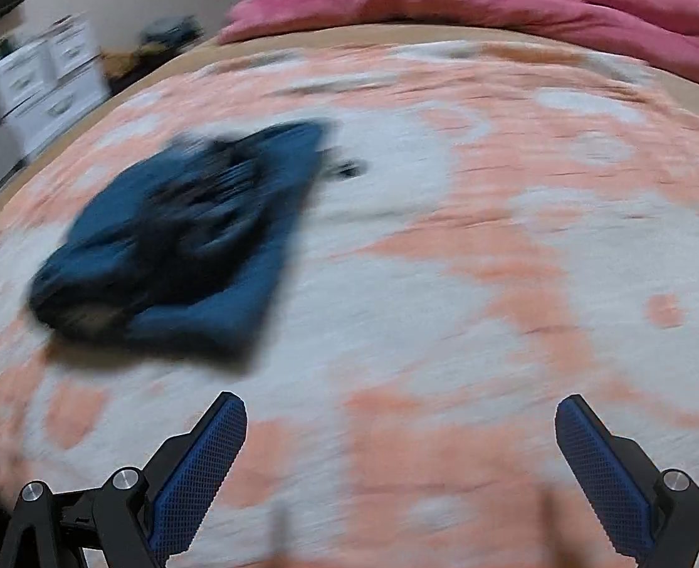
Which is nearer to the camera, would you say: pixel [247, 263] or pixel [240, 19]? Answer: pixel [247, 263]
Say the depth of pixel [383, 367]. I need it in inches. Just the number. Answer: 6.5
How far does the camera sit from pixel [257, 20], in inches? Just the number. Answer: 35.4
